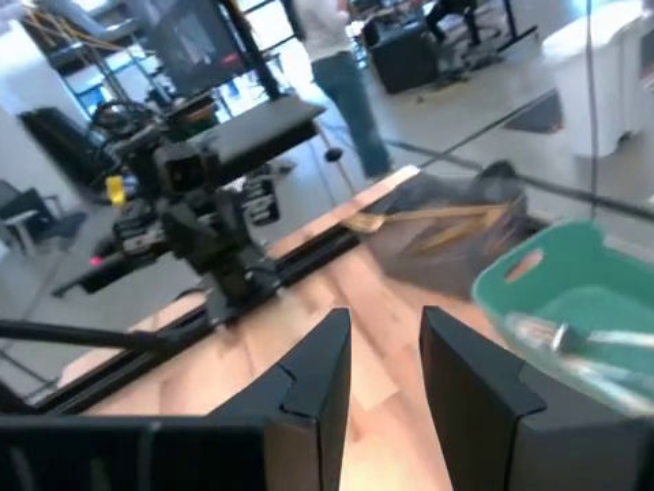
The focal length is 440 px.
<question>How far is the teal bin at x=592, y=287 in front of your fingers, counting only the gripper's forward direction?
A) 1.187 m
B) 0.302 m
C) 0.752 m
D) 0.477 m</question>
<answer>B</answer>
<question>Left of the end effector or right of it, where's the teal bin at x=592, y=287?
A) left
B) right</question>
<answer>B</answer>
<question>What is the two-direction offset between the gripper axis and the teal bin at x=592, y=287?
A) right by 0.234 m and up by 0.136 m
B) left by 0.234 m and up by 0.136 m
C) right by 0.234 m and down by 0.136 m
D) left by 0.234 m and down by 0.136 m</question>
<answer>C</answer>
